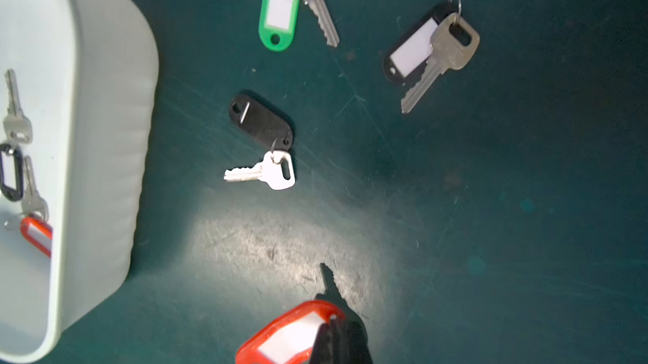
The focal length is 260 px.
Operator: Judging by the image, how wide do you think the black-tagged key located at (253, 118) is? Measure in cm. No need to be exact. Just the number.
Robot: 2
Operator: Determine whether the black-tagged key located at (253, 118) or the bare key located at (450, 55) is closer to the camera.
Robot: bare key
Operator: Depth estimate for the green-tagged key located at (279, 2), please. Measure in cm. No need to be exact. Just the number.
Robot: 16
